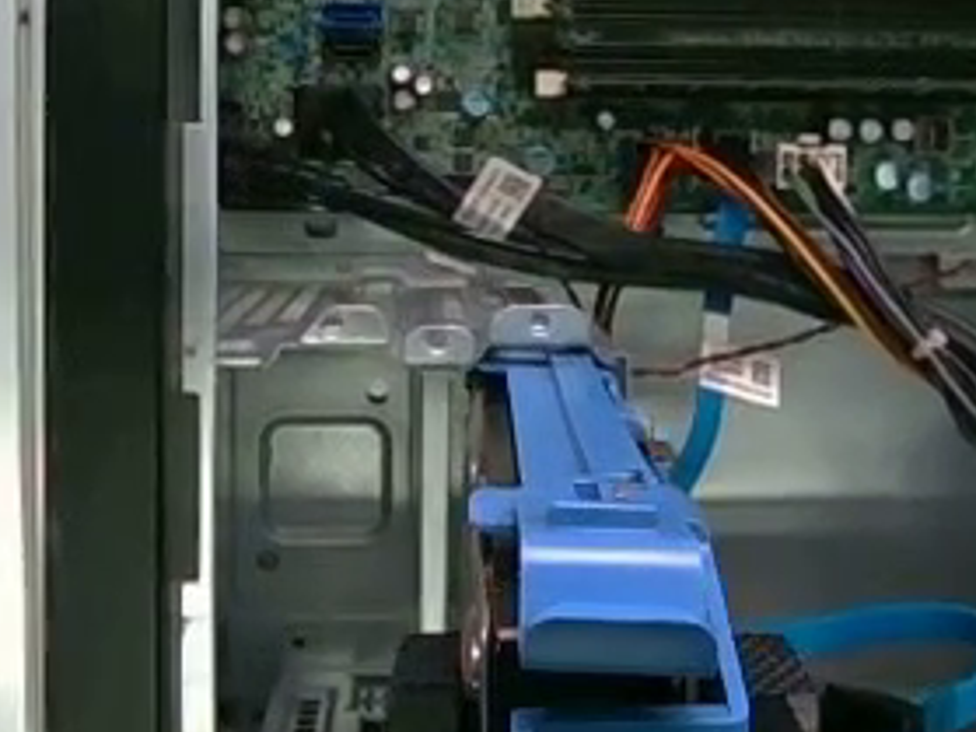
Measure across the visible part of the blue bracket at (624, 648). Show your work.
True span: about 1.9 cm
Opposite edges: (518, 659), (731, 639)
Span in the image = sqrt((731 - 518)^2 + (659 - 639)^2) = 214 px
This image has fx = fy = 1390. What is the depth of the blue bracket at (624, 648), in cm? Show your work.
Distance from the camera = focal length * true span / span in the image = 1390 * 1.9 / 214 = 12.3 cm
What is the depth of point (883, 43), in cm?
38.5
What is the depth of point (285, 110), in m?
0.378
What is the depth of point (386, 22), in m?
0.383
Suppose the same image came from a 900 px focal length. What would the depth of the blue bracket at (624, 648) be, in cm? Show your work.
Distance from the camera = focal length * true span / span in the image = 900 * 1.9 / 214 = 8.0 cm
